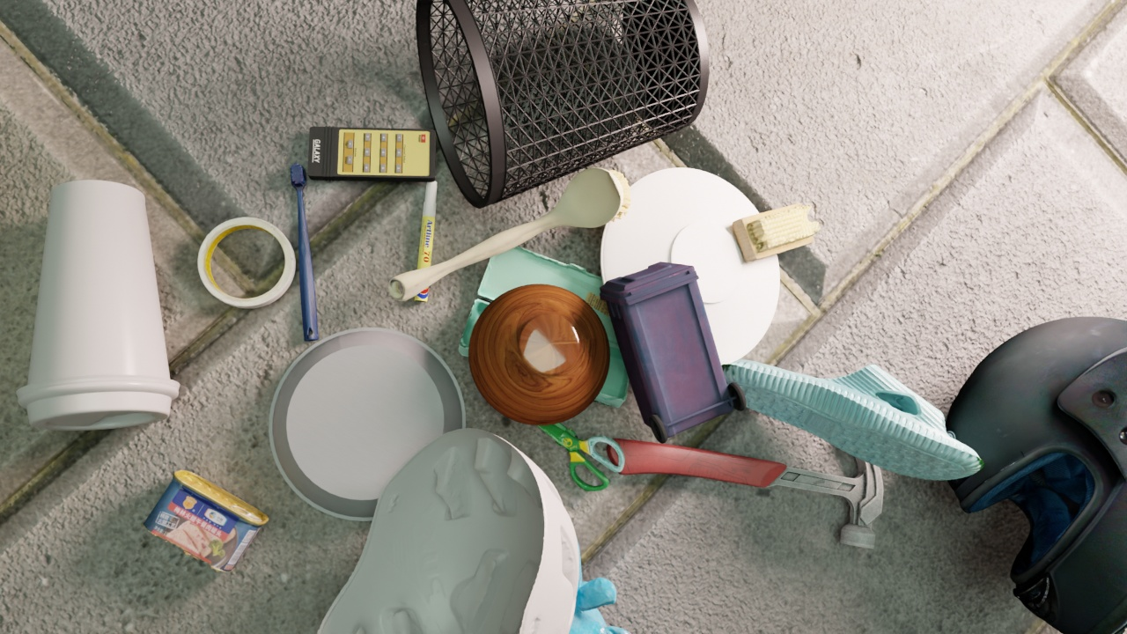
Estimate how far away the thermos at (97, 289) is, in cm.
76.9
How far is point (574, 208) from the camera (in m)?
0.804
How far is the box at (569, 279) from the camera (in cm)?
87.1
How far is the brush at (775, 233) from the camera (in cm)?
91.2
